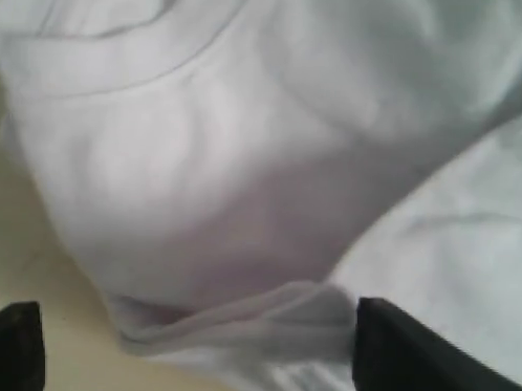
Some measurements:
what correction lines the end effector up with the white T-shirt at (213, 128)? horizontal and vertical
[cm] 0.5 right / 3.0 up
Is the white T-shirt at (213, 128) still farther away than 5 centimeters along the line the tool tip is pointing? (yes/no) yes
